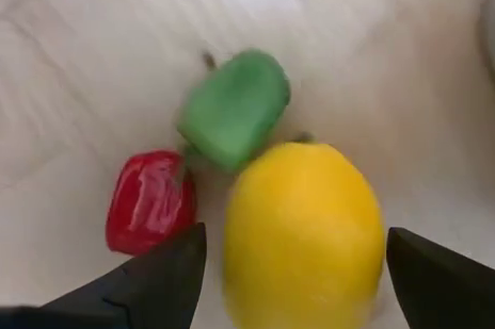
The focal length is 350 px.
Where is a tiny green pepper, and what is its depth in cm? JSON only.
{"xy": [236, 109], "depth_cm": 9.7}
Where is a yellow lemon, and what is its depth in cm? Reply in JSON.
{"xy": [301, 247], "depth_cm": 8.6}
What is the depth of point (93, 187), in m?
0.12
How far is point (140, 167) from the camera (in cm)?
10.7
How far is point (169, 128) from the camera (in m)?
0.12
